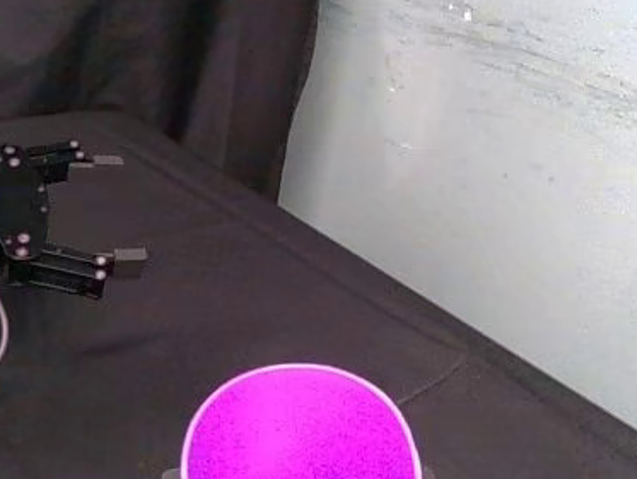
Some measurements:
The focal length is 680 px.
| point (64, 272) depth | 35.2 cm |
| shallower of point (236, 31) and point (274, 283) | Point (274, 283) |
| closer: point (460, 223) or point (64, 380) | Point (64, 380) |
| point (610, 342) depth estimate | 74.9 cm |
| depth of point (17, 0) | 71.9 cm |
